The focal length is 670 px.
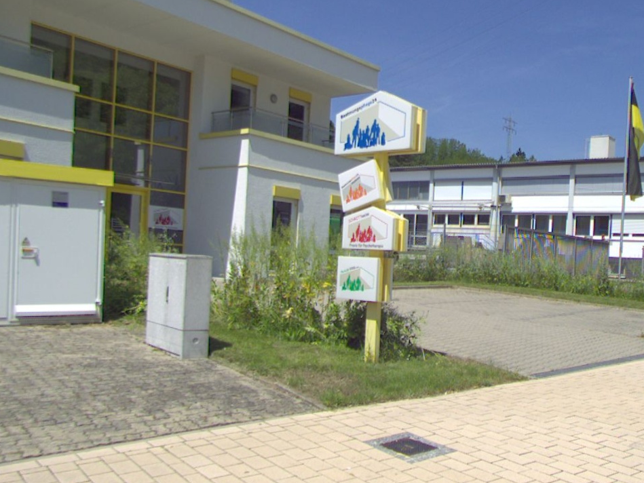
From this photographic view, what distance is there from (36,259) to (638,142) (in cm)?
2174

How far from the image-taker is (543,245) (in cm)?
2491

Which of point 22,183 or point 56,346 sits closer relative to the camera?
point 56,346

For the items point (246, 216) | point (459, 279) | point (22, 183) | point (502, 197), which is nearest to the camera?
point (22, 183)

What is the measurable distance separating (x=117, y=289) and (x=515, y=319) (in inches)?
291

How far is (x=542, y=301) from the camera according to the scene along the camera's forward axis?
17469 mm

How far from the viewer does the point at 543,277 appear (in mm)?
20348

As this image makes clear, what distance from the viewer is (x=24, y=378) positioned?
261 inches

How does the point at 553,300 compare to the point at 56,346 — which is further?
the point at 553,300

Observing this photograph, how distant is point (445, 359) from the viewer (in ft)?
26.4

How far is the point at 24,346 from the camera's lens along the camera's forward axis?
26.4 feet

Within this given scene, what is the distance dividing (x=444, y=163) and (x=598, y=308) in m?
29.6

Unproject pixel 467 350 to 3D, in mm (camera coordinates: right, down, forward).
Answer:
(2059, 1474, 9270)

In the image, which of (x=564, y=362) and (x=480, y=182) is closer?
(x=564, y=362)

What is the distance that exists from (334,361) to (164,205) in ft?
46.1

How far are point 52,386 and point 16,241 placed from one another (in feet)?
12.0

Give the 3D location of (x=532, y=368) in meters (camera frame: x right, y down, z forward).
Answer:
(2.69, 1.56, 8.34)

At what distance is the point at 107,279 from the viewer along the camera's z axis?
36.9 ft

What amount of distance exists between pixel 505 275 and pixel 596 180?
2061cm

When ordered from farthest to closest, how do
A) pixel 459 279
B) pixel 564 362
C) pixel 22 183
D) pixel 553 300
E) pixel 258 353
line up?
pixel 459 279
pixel 553 300
pixel 22 183
pixel 564 362
pixel 258 353

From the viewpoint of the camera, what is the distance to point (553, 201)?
40126 mm

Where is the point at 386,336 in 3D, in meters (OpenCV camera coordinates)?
(0.81, 1.13, 8.29)

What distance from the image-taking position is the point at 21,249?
946cm
